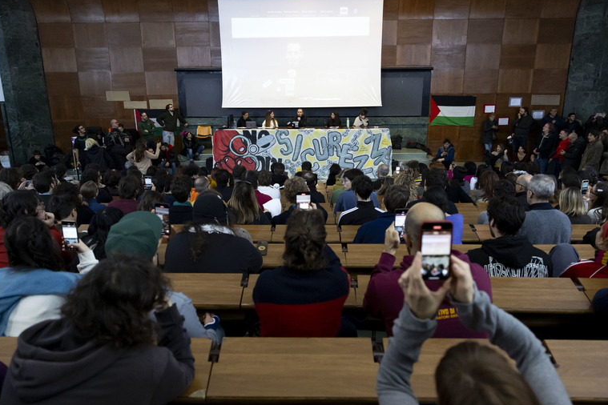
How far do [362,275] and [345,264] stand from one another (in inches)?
5.6

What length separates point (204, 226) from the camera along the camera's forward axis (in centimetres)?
265

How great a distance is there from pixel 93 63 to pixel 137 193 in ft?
26.8

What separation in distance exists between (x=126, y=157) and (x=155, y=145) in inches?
37.3

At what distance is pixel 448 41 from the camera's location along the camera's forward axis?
10.7 m

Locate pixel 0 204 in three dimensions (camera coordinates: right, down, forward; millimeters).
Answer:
(-2025, 13, 2856)

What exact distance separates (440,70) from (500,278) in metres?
9.58

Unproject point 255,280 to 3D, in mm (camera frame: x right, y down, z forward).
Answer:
(-278, 444, 2435)

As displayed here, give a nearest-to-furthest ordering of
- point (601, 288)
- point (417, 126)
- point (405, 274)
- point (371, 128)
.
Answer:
point (405, 274)
point (601, 288)
point (371, 128)
point (417, 126)

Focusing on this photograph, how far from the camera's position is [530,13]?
10.5 metres

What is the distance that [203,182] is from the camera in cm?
425

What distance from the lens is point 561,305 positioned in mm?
2116

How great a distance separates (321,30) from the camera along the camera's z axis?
34.1ft

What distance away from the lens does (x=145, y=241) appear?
2241mm

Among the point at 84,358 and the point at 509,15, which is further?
the point at 509,15

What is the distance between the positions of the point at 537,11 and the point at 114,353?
1228 cm

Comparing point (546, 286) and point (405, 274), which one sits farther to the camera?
point (546, 286)

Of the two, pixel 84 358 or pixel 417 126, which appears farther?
pixel 417 126

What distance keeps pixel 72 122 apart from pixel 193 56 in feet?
11.7

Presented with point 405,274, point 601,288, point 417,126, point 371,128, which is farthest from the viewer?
point 417,126

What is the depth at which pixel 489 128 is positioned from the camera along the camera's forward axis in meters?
10.7

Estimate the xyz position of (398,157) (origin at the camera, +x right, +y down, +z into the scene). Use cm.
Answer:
(233, -112, 1057)

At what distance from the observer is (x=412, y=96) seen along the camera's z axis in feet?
35.7
